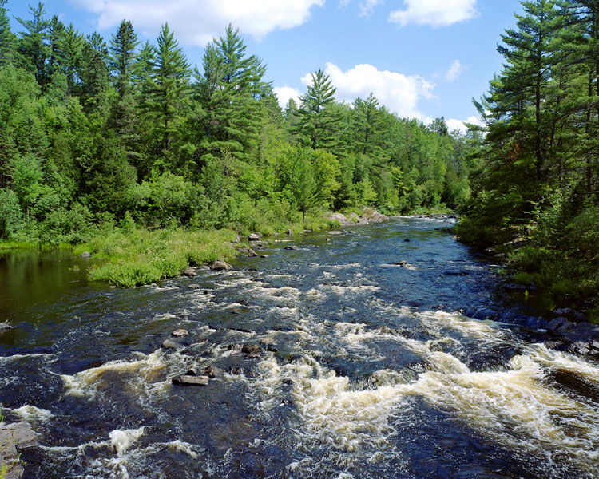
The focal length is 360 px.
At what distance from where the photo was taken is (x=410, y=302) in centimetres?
1666

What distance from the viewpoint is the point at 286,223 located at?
45844mm

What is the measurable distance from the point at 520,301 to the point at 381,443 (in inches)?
494

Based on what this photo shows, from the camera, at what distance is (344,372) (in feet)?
33.5

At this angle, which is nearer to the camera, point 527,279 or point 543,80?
point 527,279

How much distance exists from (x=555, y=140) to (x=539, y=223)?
37.5 feet

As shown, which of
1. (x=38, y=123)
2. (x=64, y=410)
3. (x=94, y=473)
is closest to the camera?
(x=94, y=473)

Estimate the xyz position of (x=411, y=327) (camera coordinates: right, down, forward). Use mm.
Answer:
(4277, 3364, 13633)

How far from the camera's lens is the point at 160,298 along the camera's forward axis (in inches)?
674

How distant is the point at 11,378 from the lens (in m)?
9.64

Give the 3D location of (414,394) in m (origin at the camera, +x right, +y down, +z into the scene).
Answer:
(2.99, 4.03, 9.27)

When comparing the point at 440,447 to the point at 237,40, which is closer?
the point at 440,447

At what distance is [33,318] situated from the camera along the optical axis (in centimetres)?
1418

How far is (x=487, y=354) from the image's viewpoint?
1124 cm

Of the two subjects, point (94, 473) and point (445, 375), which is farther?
point (445, 375)

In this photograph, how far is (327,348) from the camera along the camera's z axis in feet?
38.9

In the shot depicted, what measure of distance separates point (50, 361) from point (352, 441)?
30.1ft

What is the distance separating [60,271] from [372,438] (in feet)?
72.2

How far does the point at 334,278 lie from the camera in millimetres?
21453

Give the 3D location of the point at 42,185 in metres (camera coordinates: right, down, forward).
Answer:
(-24.52, -5.15, 34.16)

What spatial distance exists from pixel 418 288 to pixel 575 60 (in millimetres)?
14142

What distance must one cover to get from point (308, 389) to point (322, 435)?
6.15 ft

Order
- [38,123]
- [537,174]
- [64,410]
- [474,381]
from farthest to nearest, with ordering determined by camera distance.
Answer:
1. [38,123]
2. [537,174]
3. [474,381]
4. [64,410]
